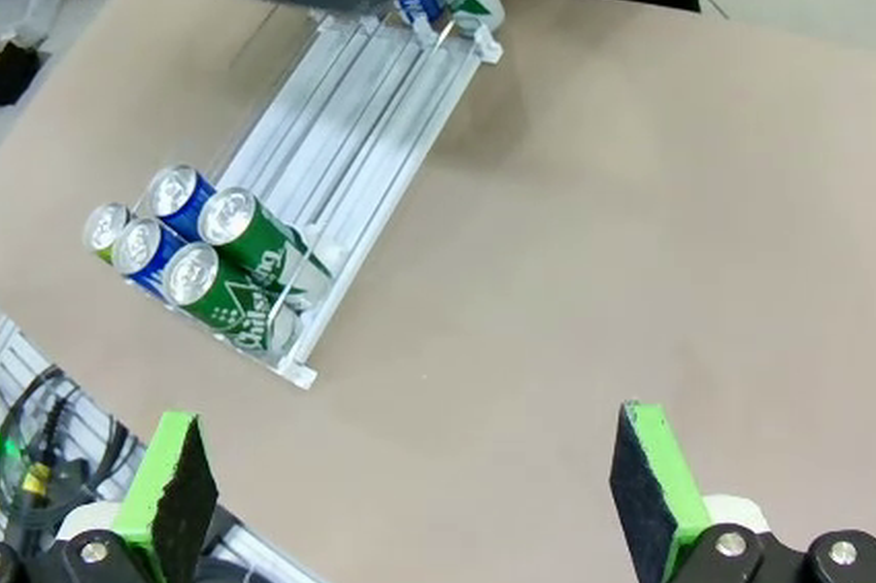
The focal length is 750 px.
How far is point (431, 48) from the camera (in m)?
0.774
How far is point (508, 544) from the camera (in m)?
0.497
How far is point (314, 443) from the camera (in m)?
0.594
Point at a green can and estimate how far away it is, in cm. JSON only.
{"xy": [264, 246], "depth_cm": 57.3}
